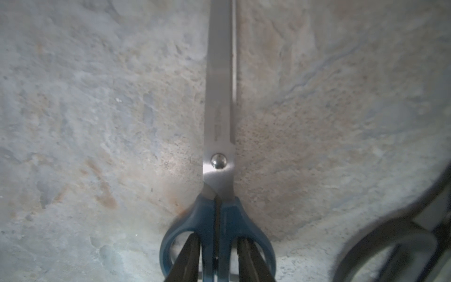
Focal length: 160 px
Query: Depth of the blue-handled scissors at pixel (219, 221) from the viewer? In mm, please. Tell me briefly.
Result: About 81mm.
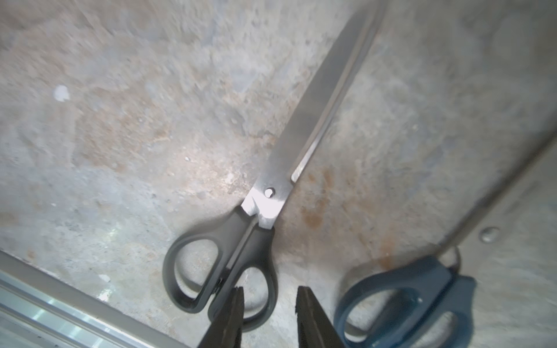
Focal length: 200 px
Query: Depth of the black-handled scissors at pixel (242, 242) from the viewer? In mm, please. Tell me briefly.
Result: About 105mm.
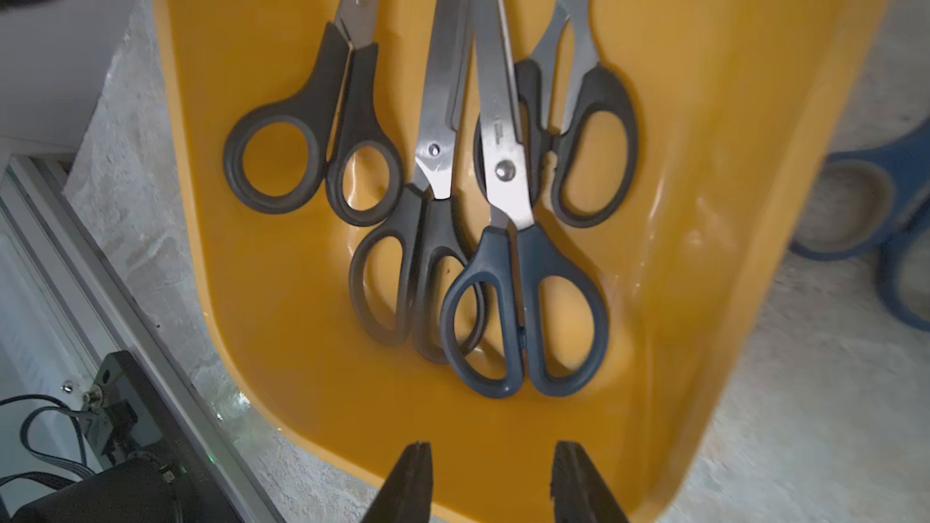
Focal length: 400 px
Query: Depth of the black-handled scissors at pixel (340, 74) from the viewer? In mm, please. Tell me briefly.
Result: About 159mm.
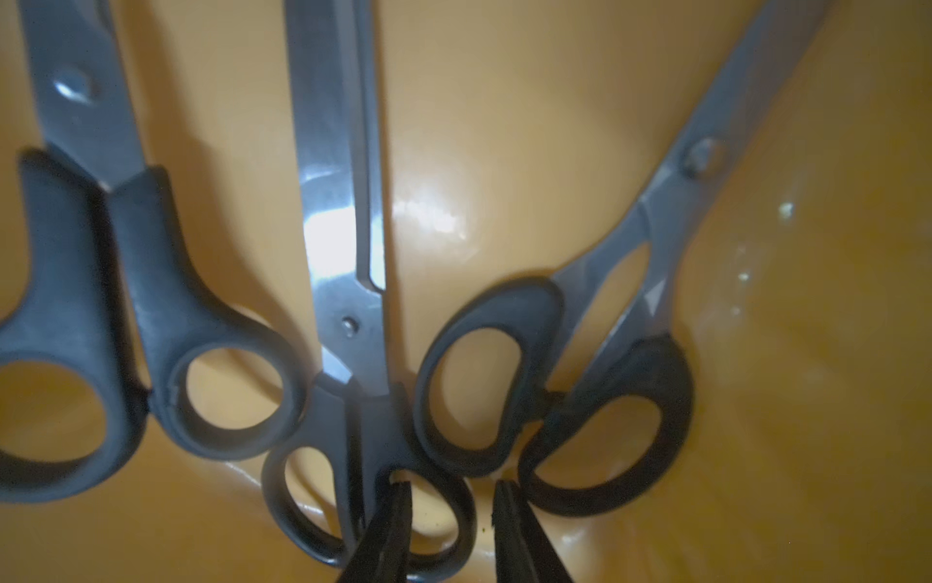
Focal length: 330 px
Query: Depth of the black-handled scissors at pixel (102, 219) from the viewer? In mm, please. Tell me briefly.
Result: About 65mm.
